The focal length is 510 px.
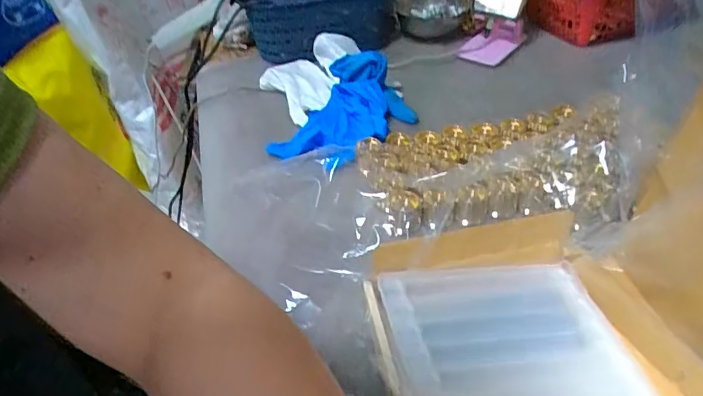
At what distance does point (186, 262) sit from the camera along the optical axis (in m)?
0.25

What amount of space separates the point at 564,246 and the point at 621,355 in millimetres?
91

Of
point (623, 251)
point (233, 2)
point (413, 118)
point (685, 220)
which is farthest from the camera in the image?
point (233, 2)

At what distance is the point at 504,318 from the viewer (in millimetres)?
370

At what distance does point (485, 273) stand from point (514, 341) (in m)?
0.06

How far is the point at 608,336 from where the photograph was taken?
0.38 m

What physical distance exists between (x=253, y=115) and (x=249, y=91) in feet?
0.18

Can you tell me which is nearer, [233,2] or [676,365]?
[676,365]

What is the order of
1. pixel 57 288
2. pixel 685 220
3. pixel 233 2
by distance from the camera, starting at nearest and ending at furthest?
pixel 57 288, pixel 685 220, pixel 233 2

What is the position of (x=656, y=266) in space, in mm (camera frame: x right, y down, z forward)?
(210, 47, 354)

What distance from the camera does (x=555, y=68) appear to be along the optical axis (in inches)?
25.10

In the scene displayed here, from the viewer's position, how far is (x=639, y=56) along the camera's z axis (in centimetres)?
46.5

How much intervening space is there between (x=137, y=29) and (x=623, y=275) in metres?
0.91

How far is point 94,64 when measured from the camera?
877 mm

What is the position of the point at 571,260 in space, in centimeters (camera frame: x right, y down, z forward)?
(17.8, 5.1, 41.8)

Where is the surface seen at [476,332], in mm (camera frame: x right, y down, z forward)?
(87, 94, 358)

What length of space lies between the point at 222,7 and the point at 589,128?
535 mm

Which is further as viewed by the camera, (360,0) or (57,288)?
(360,0)

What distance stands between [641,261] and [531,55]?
38.5cm

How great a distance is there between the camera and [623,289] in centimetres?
37.8

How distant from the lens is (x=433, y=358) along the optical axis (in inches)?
13.15

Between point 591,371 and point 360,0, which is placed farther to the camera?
point 360,0

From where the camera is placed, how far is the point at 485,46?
701 millimetres
